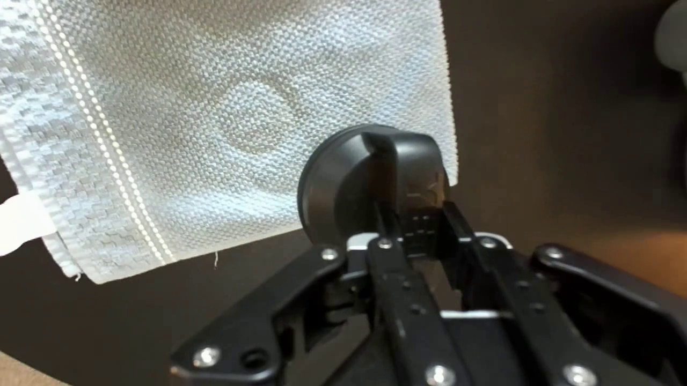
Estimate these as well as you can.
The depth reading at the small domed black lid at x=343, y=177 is 20 centimeters.
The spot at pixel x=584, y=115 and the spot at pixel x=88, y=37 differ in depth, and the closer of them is the spot at pixel x=88, y=37.
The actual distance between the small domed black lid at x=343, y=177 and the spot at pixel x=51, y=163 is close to 23 centimeters.
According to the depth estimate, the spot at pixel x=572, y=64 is 35 centimeters from the camera.
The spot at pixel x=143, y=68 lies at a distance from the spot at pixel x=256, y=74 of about 8 centimeters.
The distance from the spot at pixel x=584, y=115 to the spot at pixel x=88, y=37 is 41 centimeters.
